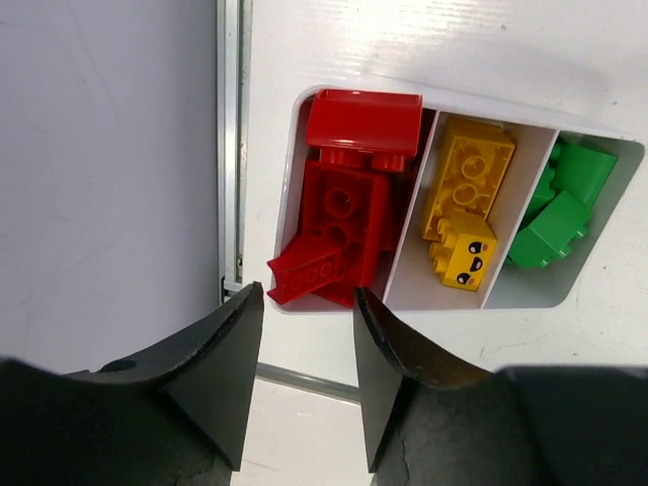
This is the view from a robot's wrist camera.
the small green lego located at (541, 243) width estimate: 2.4cm
